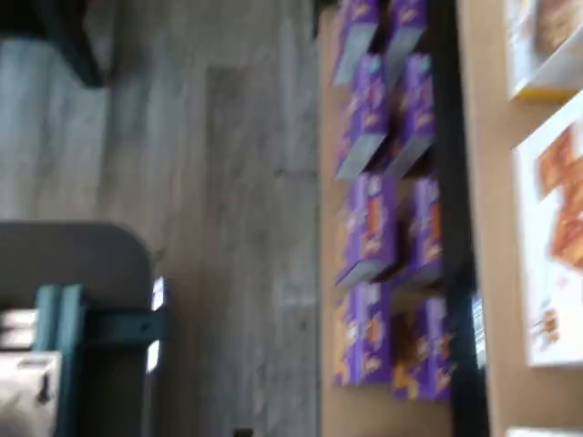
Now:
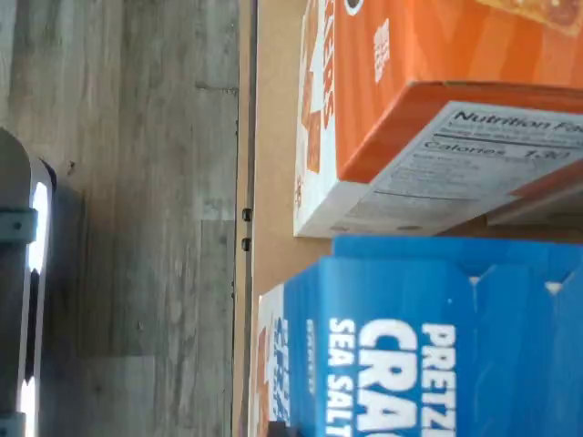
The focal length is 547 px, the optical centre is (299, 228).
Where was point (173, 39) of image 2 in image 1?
[253, 130]
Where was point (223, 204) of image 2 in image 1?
[303, 288]
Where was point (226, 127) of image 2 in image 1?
[304, 213]
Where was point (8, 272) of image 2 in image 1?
[130, 374]
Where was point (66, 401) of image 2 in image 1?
out of view
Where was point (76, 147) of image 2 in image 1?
[162, 234]
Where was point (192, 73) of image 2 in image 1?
[272, 162]
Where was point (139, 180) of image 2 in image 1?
[222, 267]
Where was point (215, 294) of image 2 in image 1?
[297, 383]
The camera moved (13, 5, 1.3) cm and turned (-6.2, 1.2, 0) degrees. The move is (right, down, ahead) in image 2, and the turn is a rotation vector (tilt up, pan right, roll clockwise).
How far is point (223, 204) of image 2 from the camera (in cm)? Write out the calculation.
Match in image 1: (303, 288)
Lens distortion: small
Without the rotation = (303, 288) rotated by (6.2, -1.2, 0) degrees = (292, 229)
Shift in x = 292 - 223 = 69 px
Pixels from centre = 292 - 299 = -7 px
Depth = (focal length · move right - pixels from centre · move ahead) / shift = (547 · 13 - (-7) · 1.3) / 69 = (7111 - (-9.1)) / 69 = 7120.1 / 69 = 103.2 cm
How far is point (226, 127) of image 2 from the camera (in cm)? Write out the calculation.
Match in image 1: (304, 213)
Lens distortion: small
Without the rotation = (304, 213) rotated by (6.2, -1.2, 0) degrees = (293, 153)
Shift in x = 293 - 226 = 67 px
Pixels from centre = 293 - 299 = -6 px
Depth = (focal length · move right - pixels from centre · move ahead) / shift = (547 · 13 - (-6) · 1.3) / 67 = (7111 - (-7.8)) / 67 = 7118.8 / 67 = 106.3 cm
